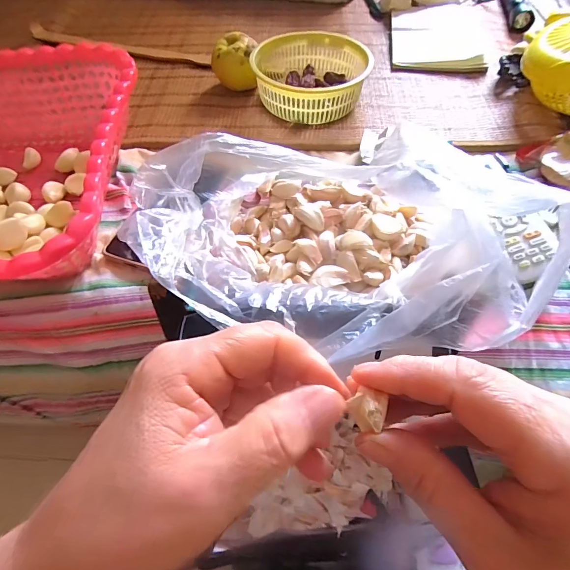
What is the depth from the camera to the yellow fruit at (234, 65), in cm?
49.6
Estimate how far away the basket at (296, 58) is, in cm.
49.8
